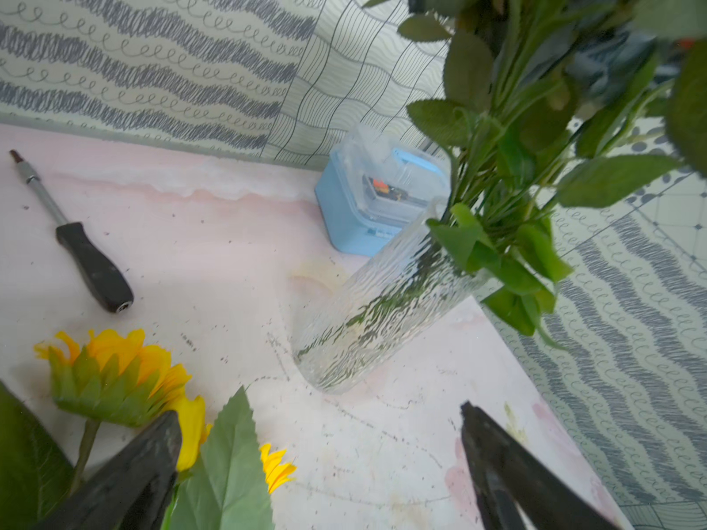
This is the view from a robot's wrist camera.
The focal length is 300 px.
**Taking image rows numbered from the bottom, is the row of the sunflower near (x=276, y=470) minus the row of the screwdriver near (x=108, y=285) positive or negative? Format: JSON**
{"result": "negative"}

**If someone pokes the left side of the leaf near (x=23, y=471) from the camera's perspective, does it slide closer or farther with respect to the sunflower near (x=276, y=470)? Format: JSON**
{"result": "closer"}

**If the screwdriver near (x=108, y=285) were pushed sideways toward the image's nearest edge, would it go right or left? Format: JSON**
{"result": "left"}

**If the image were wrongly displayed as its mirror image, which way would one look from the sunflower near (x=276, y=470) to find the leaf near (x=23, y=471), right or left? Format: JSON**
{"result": "right"}

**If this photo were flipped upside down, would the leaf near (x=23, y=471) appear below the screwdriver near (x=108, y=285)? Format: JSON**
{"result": "no"}

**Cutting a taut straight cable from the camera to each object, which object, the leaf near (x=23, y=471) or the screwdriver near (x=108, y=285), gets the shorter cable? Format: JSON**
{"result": "the leaf"}

